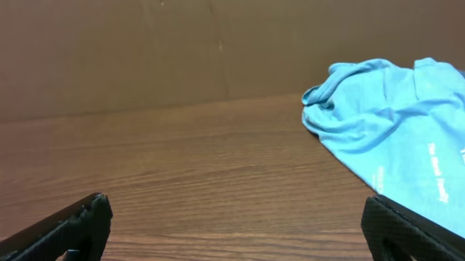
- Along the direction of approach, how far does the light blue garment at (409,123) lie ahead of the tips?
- About 0.258 m.
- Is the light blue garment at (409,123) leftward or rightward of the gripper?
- Right.
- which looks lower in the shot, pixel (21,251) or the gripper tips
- Pixel (21,251).
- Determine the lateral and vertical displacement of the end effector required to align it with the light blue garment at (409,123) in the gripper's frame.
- 0.235 m to the right and 0.100 m down.
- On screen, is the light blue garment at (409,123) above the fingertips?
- Yes.
